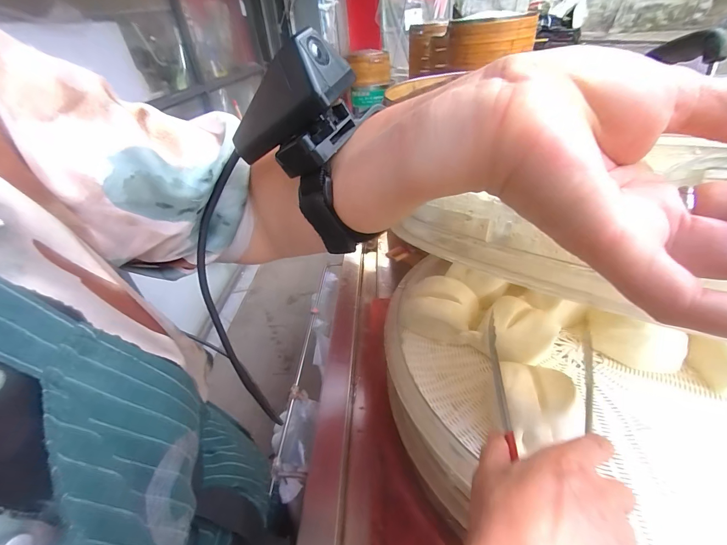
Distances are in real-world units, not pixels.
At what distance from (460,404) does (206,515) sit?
0.284 meters

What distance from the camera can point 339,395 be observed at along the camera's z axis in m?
1.045

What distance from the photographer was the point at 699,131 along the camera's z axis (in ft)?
0.435

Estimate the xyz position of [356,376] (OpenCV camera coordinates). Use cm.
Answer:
(-1.3, 20.4, 65.4)

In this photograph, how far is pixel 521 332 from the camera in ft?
1.384

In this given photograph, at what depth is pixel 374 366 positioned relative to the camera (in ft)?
2.154

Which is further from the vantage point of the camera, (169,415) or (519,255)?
(519,255)

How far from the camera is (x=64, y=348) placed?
0.508 feet

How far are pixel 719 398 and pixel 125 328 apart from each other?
1.937ft

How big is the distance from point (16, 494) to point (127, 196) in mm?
139

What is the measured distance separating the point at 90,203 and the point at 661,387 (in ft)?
1.902

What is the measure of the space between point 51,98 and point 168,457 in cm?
18.8

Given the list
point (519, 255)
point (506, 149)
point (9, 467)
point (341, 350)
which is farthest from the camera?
point (341, 350)

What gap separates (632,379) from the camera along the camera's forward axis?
0.416 meters

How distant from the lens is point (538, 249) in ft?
0.695

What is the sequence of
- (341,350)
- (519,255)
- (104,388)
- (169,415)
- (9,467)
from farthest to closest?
(341,350) → (519,255) → (169,415) → (104,388) → (9,467)

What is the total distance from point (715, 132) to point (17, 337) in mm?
297

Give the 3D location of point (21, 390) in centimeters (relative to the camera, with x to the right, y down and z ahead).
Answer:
(-14.1, 4.9, 13.8)

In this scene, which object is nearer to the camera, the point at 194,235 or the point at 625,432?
the point at 194,235

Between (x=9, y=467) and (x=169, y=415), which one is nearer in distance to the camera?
(x=9, y=467)

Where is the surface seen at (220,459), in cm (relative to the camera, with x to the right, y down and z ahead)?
(-15.1, 19.7, 35.3)

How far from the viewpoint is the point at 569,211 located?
114 mm

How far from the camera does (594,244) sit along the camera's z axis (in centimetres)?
11.8
